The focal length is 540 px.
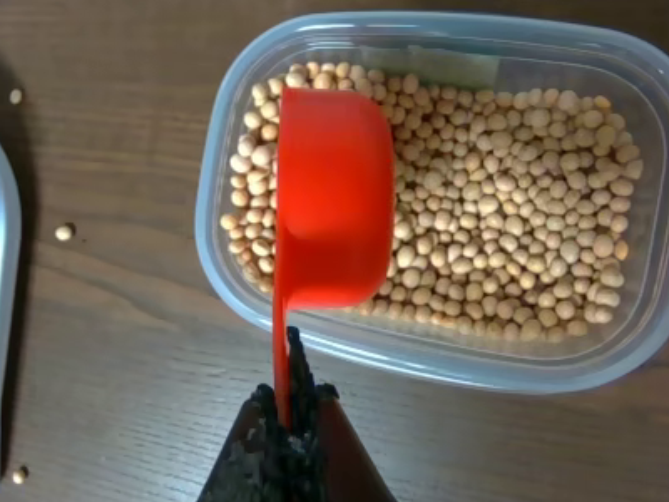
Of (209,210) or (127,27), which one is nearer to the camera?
(209,210)

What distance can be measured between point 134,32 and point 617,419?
0.980 feet

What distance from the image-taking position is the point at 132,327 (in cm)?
28.2

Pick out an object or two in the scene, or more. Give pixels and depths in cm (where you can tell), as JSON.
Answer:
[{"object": "red scoop", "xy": [330, 196]}, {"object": "beans", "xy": [497, 215], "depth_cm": 21.5}]

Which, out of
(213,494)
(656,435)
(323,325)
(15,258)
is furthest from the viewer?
(15,258)

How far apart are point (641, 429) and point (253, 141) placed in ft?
0.650

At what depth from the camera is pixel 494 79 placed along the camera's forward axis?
0.202 m

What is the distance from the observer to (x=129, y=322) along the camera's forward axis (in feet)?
0.928

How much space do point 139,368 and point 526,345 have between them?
0.193m

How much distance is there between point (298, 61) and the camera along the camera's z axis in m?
0.203

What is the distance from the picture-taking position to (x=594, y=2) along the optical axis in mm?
244

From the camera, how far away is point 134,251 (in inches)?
11.12

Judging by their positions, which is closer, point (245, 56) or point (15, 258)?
point (245, 56)

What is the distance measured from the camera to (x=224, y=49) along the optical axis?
274mm

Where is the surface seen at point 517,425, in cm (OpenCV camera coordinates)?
(7.9, 7.6, 24.8)

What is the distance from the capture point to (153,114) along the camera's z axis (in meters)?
0.281

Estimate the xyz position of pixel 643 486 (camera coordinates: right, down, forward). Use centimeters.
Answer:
(12.6, 9.7, 24.0)

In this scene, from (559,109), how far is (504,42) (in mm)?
37
